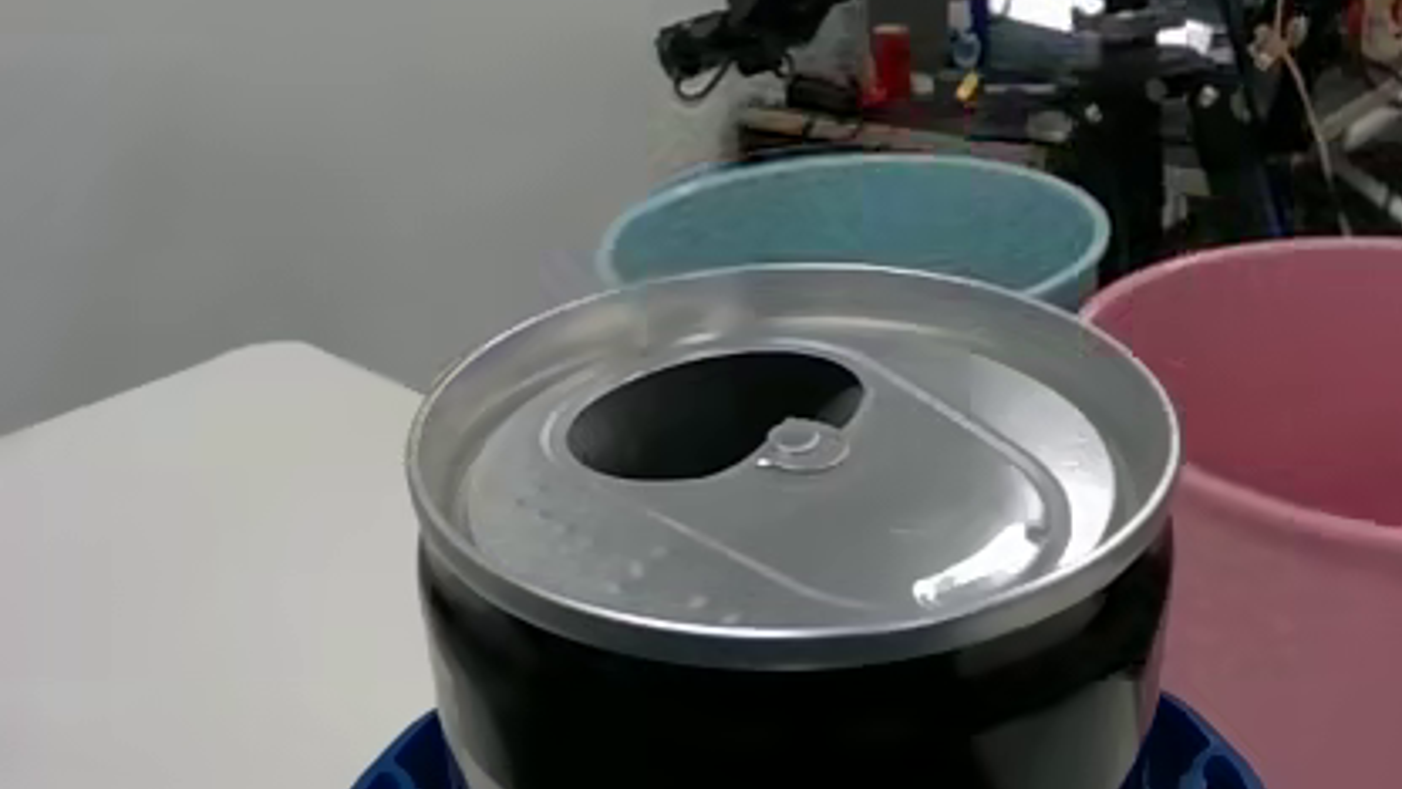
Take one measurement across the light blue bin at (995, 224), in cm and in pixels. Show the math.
Actual size ≈ 16.3 cm
Edge pixels: (623, 213), (1108, 235)
Size in pixels = √((1108 - 623)² + (235 - 213)²) = 485 px
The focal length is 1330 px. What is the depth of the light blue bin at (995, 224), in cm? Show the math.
Depth = focal length × actual size / size in pixels = 1330 × 16.3 / 485 = 44.7 cm
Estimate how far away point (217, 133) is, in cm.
143.9
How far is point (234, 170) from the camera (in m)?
1.460
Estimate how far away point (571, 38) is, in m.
1.787
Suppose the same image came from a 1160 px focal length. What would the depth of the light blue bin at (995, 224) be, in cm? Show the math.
Depth = focal length × actual size / size in pixels = 1160 × 16.3 / 485 = 39.0 cm
